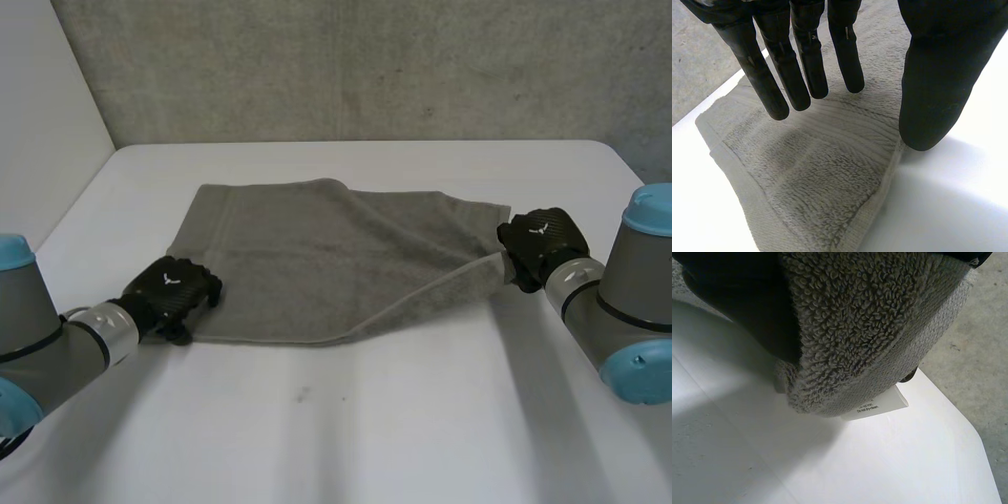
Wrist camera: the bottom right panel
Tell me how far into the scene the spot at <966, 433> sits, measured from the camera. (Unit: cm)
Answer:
50.1 centimeters
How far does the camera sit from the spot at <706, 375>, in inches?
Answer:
5.9 inches
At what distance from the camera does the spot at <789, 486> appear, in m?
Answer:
0.143 meters
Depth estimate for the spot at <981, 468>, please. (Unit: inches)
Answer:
16.6 inches
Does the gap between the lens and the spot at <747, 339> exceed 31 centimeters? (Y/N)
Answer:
N
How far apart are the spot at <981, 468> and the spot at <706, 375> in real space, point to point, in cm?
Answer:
51.1 centimeters
